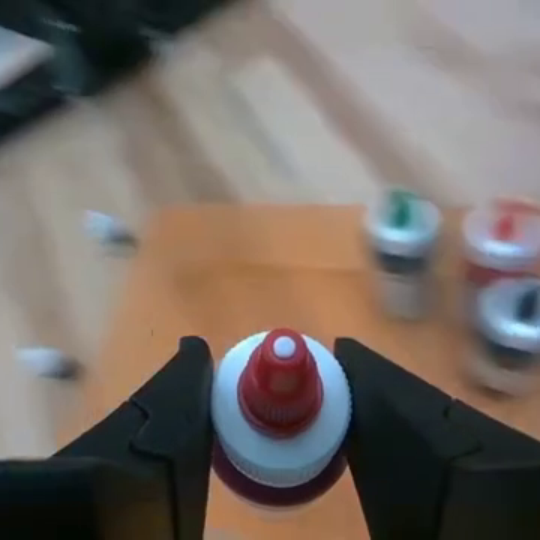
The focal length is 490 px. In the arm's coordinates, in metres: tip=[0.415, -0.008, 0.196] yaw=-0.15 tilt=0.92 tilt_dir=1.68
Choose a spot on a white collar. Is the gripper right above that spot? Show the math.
White collar: at (282, 453)
Spot straight below the gripper: (273, 355)
Gap right in the image ≈ 0.005 m
Gap up in the image ≈ -0.024 m
Image right, in the arm's axes = (cos(yaw), sin(yaw)) = (cos(-0.15), sin(-0.15)) = (0.989, -0.149)
Image up, in the arm's axes = (-sin(yaw), cos(yaw)) = (0.149, 0.989)
Move = gap right × image right + gap up × image up = 0.005 × (0.989, -0.149) + (-0.024) × (0.149, 0.989) = (0.001, -0.024) m
Goal = tip + move = (0.415, -0.008) + (0.001, -0.024) = (0.416, -0.032) m
Distance to move = √(0.001² + (-0.024)²) = 0.024 m
Lined up (within 0.02 m)? 0.024 ≥ 0.02, so no
